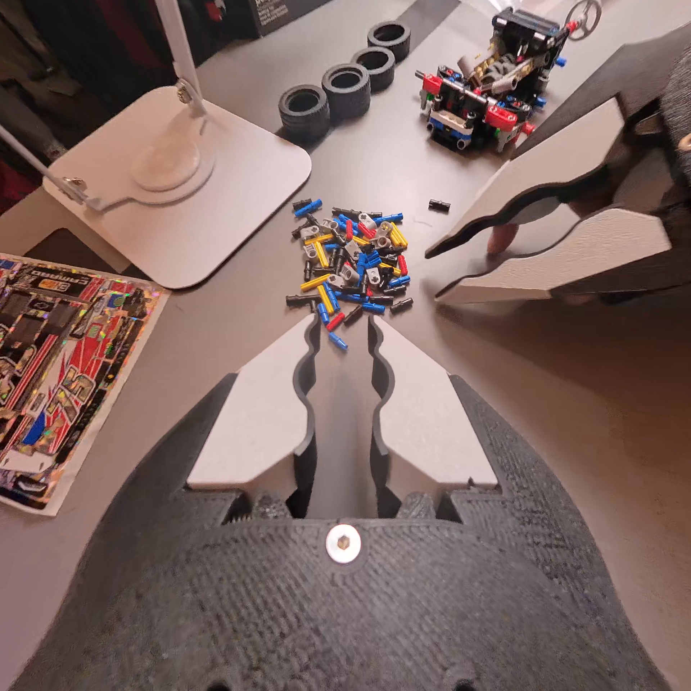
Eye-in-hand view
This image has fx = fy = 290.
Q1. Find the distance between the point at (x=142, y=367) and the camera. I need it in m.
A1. 0.203 meters

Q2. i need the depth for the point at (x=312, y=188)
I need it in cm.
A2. 24.6 centimeters

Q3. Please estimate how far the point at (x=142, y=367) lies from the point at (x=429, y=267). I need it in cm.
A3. 21.5 centimeters

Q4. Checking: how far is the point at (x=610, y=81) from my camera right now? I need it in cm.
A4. 12.0 centimeters

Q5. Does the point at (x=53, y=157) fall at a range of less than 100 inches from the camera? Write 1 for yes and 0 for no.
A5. 1

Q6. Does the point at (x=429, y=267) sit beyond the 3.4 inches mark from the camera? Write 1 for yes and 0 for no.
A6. 1

